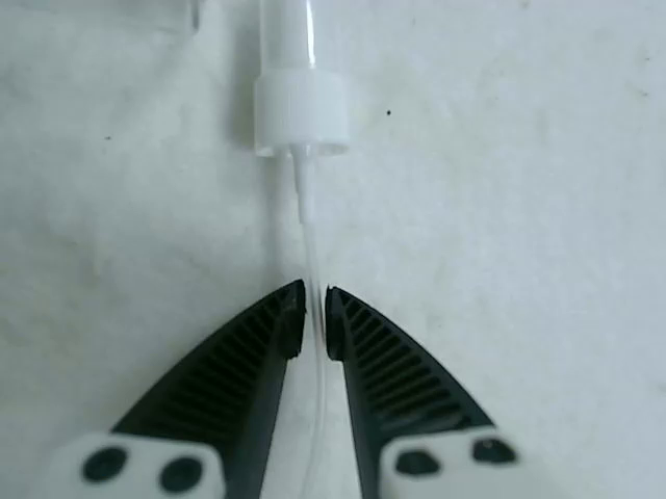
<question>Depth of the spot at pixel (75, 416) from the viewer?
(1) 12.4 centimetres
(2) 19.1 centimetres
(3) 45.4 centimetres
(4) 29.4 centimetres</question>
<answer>(1)</answer>
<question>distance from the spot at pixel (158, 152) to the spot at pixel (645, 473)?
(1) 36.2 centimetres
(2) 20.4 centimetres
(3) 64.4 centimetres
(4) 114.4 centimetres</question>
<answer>(2)</answer>
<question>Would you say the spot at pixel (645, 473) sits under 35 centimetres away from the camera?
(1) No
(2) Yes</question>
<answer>(2)</answer>
